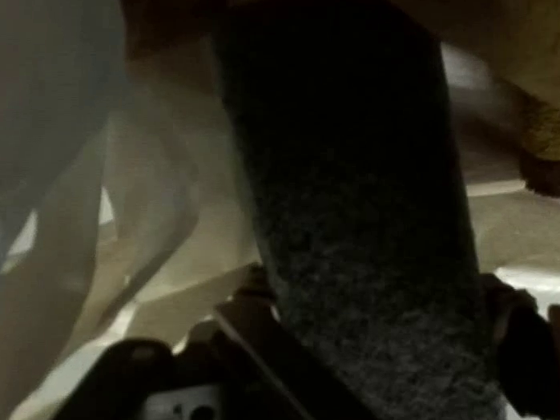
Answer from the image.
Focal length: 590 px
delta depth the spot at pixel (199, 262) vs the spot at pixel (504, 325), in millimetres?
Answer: 30 millimeters
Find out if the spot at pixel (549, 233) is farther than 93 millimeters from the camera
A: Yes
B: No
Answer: A
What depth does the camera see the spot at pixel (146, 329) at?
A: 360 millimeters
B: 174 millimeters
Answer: B
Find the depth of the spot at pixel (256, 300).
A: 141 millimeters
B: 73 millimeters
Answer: A
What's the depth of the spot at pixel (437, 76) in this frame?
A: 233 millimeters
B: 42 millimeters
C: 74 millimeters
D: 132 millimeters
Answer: D
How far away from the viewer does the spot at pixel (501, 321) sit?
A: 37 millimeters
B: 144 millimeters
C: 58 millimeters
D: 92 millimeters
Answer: B
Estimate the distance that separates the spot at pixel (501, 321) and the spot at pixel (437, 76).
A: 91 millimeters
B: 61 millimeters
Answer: B
